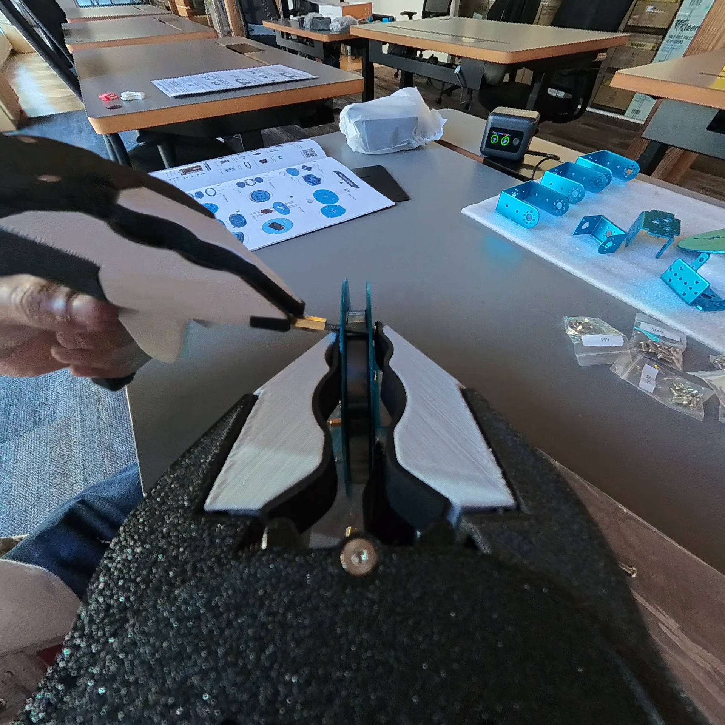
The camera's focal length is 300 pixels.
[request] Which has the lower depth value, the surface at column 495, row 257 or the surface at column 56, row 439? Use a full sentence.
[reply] Between the surface at column 495, row 257 and the surface at column 56, row 439, the one closer to the camera is the surface at column 495, row 257.
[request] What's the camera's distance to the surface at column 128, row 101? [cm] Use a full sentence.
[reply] The surface at column 128, row 101 has a depth from the camera of 79.2 cm.
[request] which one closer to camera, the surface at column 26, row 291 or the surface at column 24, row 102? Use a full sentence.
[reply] Comparing the surface at column 26, row 291 and the surface at column 24, row 102, the smaller distance from the camera belongs to the surface at column 26, row 291.
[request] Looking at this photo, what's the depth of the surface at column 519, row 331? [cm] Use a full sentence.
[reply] The z-distance from the camera to the surface at column 519, row 331 is 28.3 cm.
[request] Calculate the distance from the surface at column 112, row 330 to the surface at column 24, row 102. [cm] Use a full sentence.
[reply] The distance from the surface at column 112, row 330 to the surface at column 24, row 102 is 613.7 cm.
